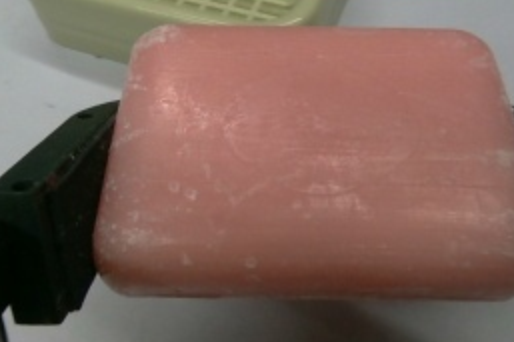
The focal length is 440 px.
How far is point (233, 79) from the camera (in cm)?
7.9
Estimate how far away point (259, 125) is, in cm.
7.4
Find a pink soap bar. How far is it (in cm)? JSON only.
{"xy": [321, 175], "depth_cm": 6.9}
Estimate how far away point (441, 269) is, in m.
0.063
